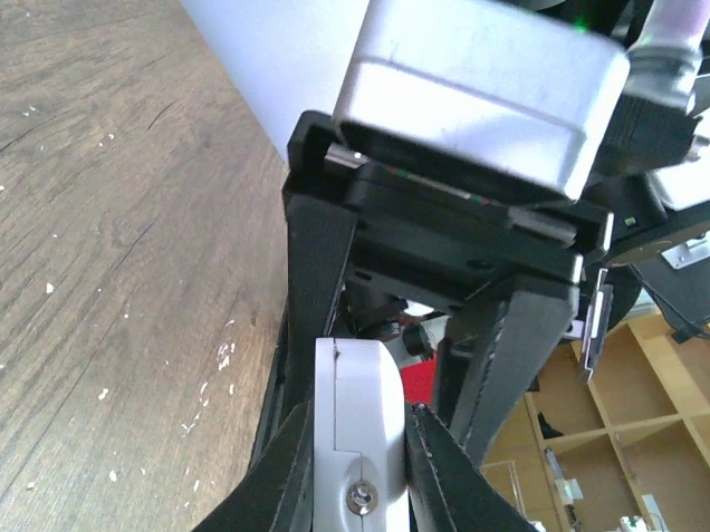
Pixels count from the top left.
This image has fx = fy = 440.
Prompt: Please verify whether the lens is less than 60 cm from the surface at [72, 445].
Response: Yes

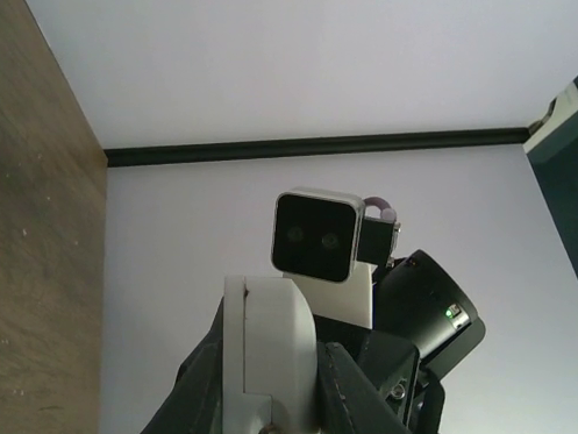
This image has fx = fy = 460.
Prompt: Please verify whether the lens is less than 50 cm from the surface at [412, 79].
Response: No

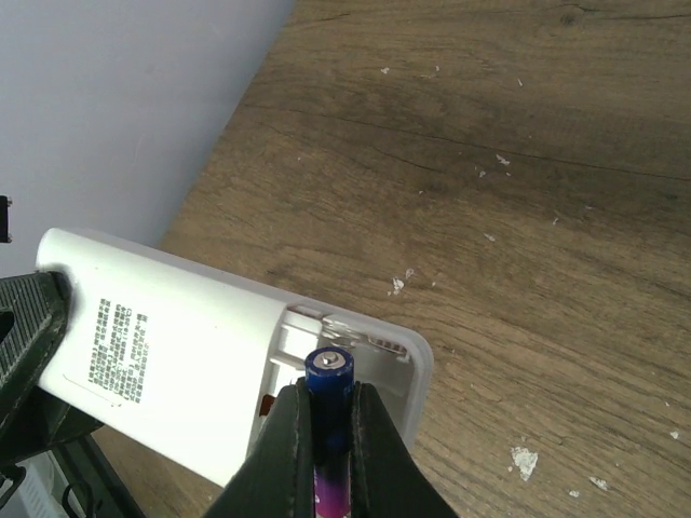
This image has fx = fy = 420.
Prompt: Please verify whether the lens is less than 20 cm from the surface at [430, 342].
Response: No

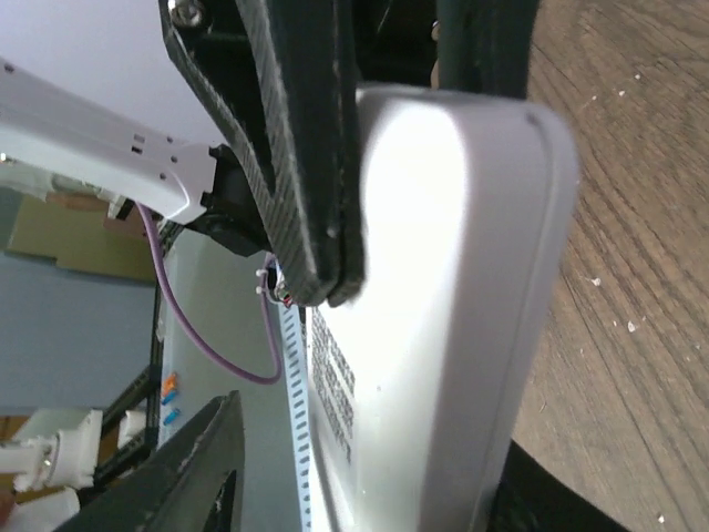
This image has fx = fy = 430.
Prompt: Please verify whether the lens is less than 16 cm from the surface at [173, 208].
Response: No

